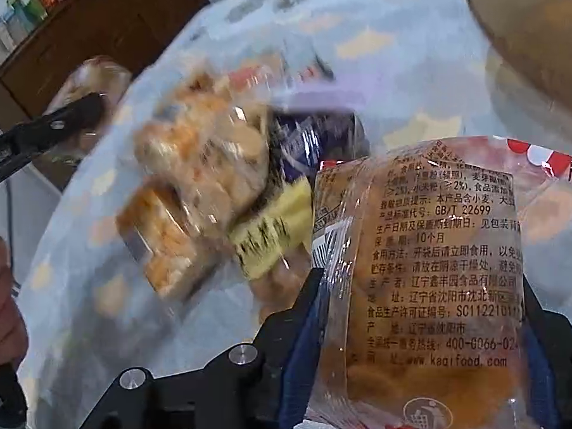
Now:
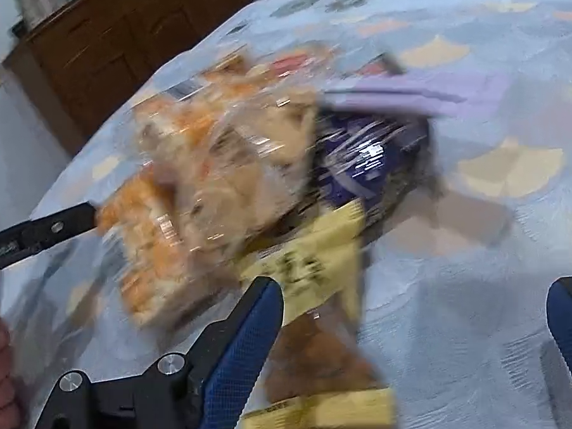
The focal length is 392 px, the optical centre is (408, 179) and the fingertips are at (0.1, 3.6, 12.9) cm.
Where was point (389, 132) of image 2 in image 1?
[324, 124]
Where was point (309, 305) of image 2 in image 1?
[279, 254]
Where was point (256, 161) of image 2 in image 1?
[232, 161]
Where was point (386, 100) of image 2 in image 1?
[316, 101]
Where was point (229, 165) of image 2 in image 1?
[214, 167]
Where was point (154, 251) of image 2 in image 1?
[166, 239]
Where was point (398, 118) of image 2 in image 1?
[328, 113]
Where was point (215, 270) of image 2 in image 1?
[214, 244]
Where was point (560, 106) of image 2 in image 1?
[465, 79]
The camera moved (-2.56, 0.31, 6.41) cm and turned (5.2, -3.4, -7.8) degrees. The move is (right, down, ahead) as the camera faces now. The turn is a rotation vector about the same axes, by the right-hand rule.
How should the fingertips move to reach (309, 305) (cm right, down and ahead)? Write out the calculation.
Match in image 1: (279, 254)
Lens distortion: too large to triangulate
Depth ~ 13.3 cm
Right of the camera ~ -3.6 cm
Down from the camera ~ 4.5 cm
From the fingertips = (right, down, depth) - fingertips = (-3.6, 4.5, 13.3) - (0.1, 3.6, 12.9) = (-3.7, 0.9, 0.4) cm
Between the fingers? maybe
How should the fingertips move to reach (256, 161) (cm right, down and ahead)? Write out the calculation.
Match in image 1: (232, 161)
Lens distortion: too large to triangulate
Depth ~ 15.0 cm
Right of the camera ~ -6.2 cm
Down from the camera ~ -0.7 cm
From the fingertips = (right, down, depth) - fingertips = (-6.2, -0.7, 15.0) - (0.1, 3.6, 12.9) = (-6.3, -4.3, 2.1) cm
Between the fingers? no
